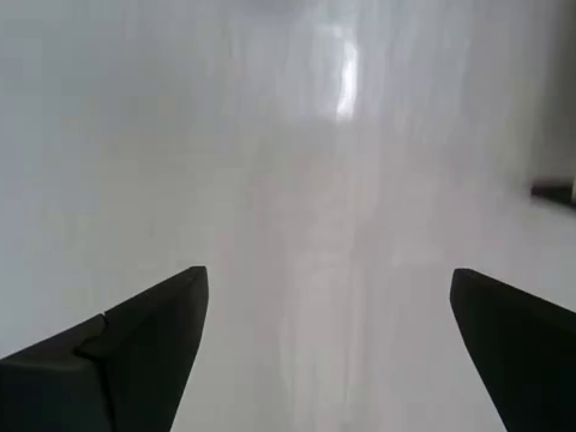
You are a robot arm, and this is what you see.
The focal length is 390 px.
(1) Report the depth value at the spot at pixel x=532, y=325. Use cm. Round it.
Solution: 7 cm
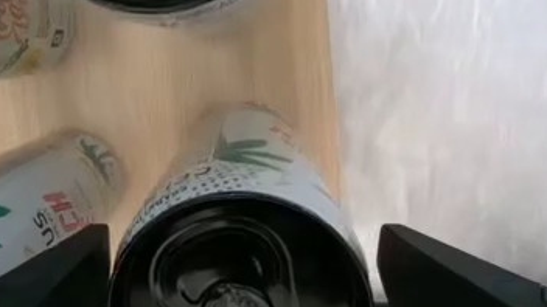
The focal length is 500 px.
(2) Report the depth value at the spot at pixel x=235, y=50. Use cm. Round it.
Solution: 23 cm
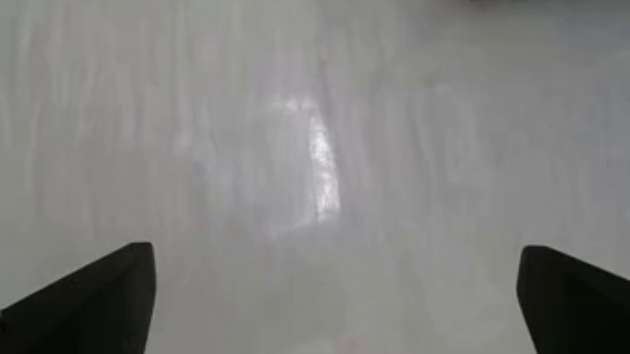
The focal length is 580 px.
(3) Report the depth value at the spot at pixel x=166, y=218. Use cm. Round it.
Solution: 24 cm
